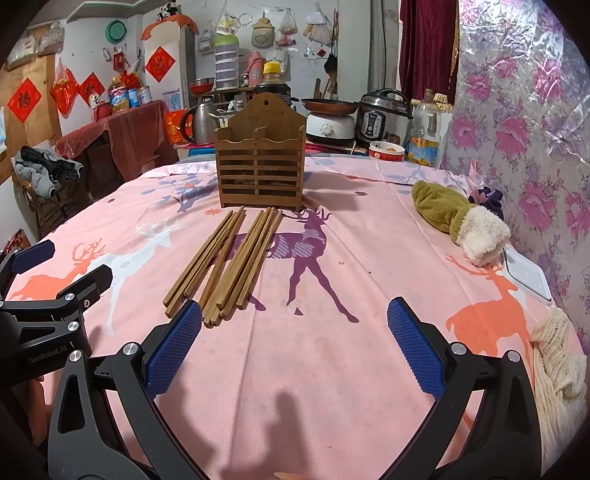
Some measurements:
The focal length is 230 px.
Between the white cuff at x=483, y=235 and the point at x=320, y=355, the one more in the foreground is the point at x=320, y=355.
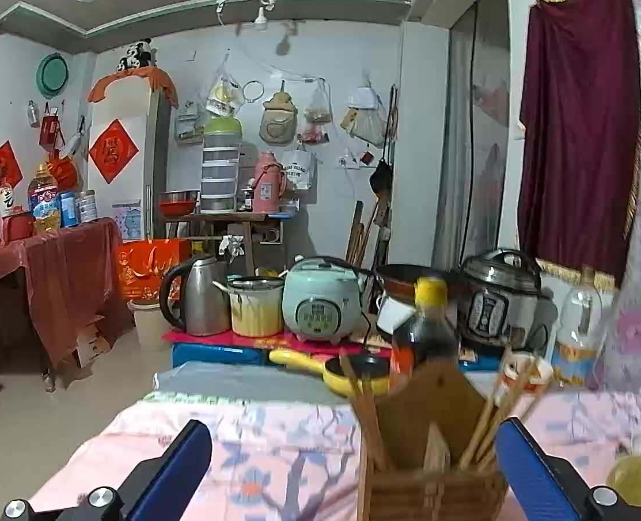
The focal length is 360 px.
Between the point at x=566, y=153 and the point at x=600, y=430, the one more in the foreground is the point at x=600, y=430.
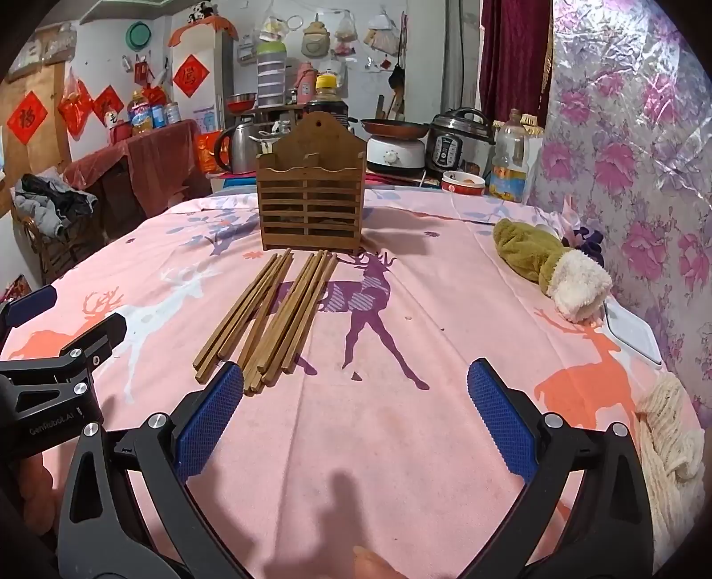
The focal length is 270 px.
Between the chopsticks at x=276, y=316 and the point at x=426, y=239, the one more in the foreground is the chopsticks at x=276, y=316.
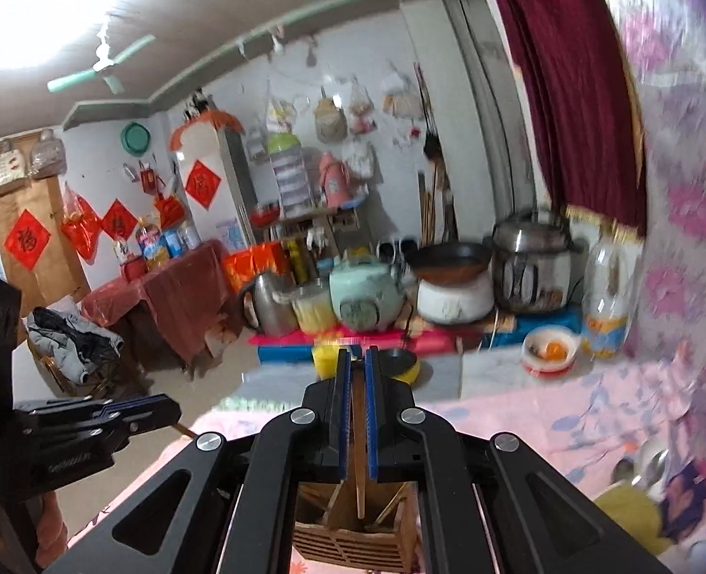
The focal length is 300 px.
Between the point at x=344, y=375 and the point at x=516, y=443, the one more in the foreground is the point at x=516, y=443.
